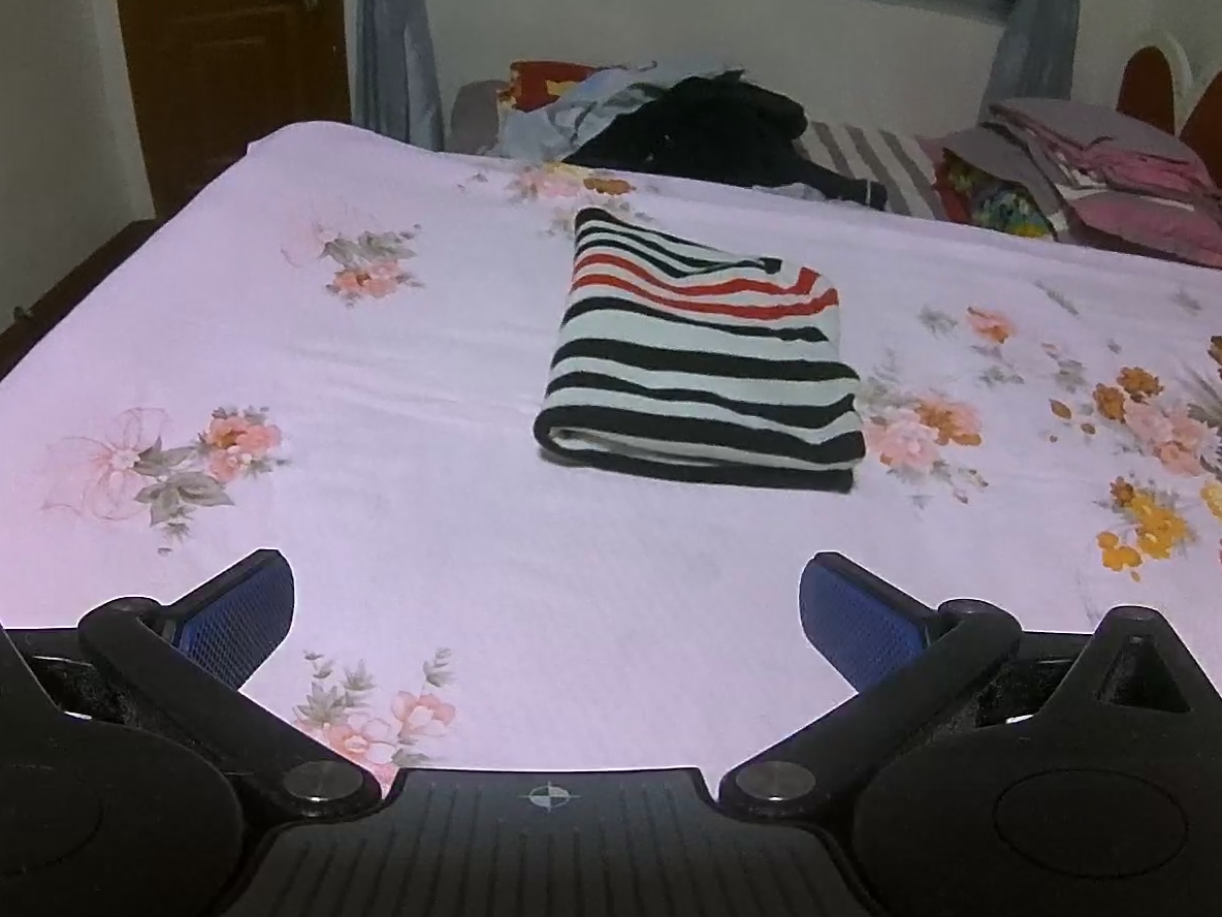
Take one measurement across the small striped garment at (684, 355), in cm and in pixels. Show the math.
Real span: about 21.9 cm
Edges: (561, 330), (855, 390)
Span in pixels = sqrt((855 - 561)^2 + (390 - 330)^2) = 300 px
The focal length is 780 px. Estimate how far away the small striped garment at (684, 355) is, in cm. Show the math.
Depth = focal length * real span / span in pixels = 780 * 21.9 / 300 = 56.9 cm
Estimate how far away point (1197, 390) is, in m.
0.580
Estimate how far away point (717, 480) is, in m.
0.503
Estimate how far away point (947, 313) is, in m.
0.685
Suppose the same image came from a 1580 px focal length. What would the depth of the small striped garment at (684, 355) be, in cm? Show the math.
Depth = focal length * real span / span in pixels = 1580 * 21.9 / 300 = 115.3 cm
